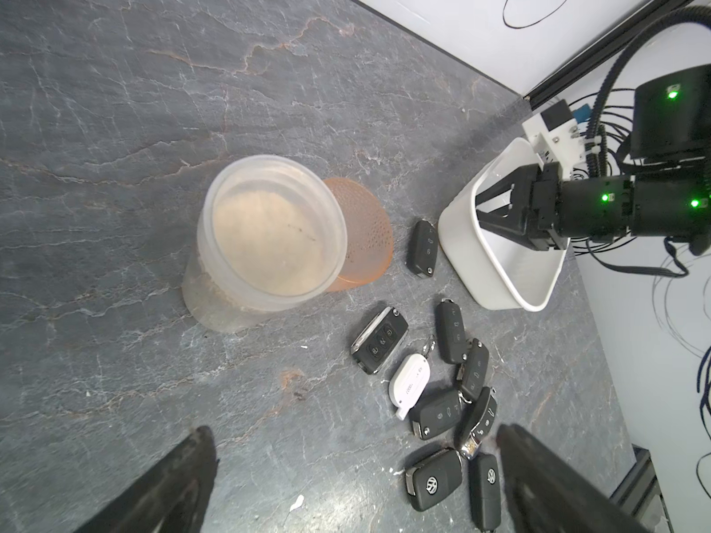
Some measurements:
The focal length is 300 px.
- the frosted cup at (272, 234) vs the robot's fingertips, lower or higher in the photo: Higher.
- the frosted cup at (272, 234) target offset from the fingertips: 1.4 inches to the left, 1.7 inches up and 2.3 inches forward.
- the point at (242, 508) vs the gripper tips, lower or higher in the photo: Lower.
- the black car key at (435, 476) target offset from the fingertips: 2.9 inches to the right, 7.6 inches down and 4.0 inches forward.
